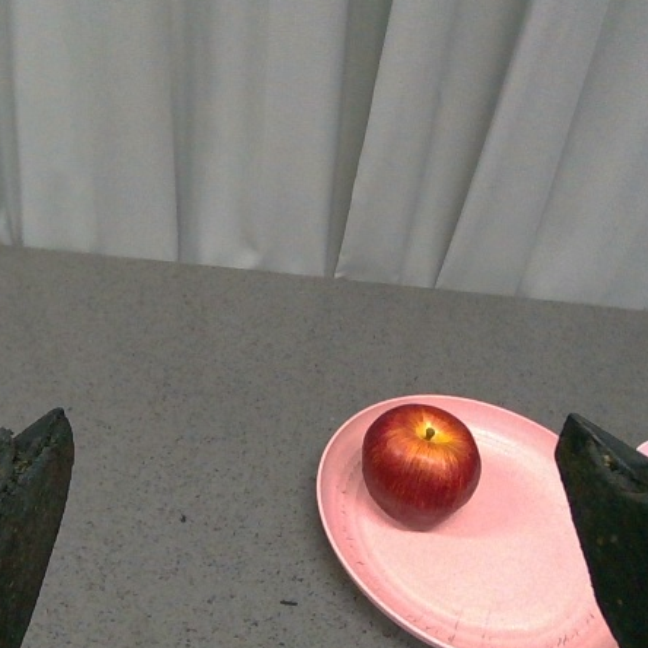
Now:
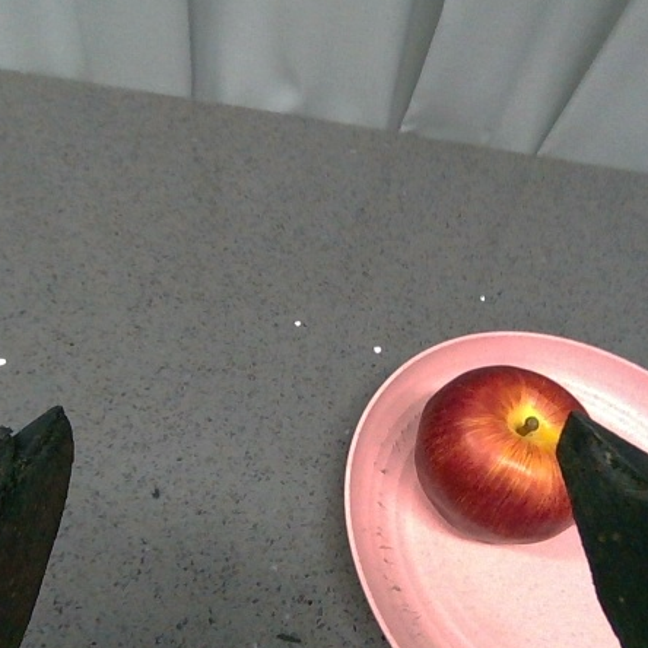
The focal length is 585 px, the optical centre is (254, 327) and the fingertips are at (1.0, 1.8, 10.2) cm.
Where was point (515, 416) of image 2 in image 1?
[420, 428]
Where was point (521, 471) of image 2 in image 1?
[424, 458]
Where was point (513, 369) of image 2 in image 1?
[417, 405]
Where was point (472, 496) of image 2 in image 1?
[399, 482]
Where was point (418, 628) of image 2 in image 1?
[378, 586]
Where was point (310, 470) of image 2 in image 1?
[292, 498]
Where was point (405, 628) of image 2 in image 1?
[371, 585]
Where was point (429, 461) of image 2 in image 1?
[370, 465]
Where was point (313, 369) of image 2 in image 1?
[287, 434]
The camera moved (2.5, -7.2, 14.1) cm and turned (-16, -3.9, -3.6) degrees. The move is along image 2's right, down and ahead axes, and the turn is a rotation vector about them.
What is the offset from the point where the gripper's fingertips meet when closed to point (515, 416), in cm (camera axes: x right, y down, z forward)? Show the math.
In image 1: (420, 428)
Lens distortion: small
Corrected for the turn = (420, 428) rotated by (16, 3.9, 3.6) degrees = (460, 275)
Parallax in y = 275 - 416 = -141 px
Pixels from centre = 275 - 327 = -52 px
Depth = (focal length × move down - pixels from centre × move ahead) / parallax = (585 × (-7.2) - (-52) × 14.1) / (-141) = (-4212 - (-733.2)) / (-141) = -3478.8 / (-141) = 24.7 cm
Right of the camera = (x - centre x) × depth / focal length = (515 - 254) × 24.7 / 585 = 11.0 cm
Down from the camera = (y - centre y) × depth / focal length = (416 - 327) × 24.7 / 585 = 3.8 cm
From the fingertips = (right, down, depth) - fingertips = (11.0, 3.8, 24.7) - (1.0, 1.8, 10.2) = (10.0, 2.0, 14.5) cm
Between the fingers? no
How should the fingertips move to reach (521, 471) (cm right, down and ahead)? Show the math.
In image 1: (424, 458)
Lens distortion: small
Corrected for the turn = (424, 458) rotated by (16, 3.9, 3.6) degrees = (460, 305)
Parallax in y = 305 - 471 = -166 px
Pixels from centre = 305 - 327 = -22 px
Depth = (focal length × move down - pixels from centre × move ahead) / parallax = (585 × (-7.2) - (-22) × 14.1) / (-166) = (-4212 - (-310.2)) / (-166) = -3901.8 / (-166) = 23.5 cm
Right of the camera = (x - centre x) × depth / focal length = (521 - 254) × 23.5 / 585 = 10.7 cm
Down from the camera = (y - centre y) × depth / focal length = (471 - 327) × 23.5 / 585 = 5.8 cm
From the fingertips = (right, down, depth) - fingertips = (10.7, 5.8, 23.5) - (1.0, 1.8, 10.2) = (9.7, 4.0, 13.3) cm
Between the fingers? no
